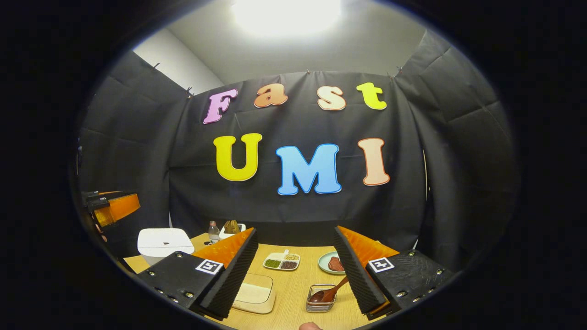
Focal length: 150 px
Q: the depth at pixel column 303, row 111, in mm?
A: Estimated at 845mm.
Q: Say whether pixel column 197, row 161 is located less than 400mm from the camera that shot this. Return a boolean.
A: false
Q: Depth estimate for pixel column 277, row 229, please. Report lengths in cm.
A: Somewhere near 74.8cm.
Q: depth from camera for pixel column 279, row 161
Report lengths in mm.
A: 810mm, roughly.
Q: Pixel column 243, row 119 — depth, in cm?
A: Estimated at 87.9cm.
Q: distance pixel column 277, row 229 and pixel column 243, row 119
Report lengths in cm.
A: Roughly 78.8cm.
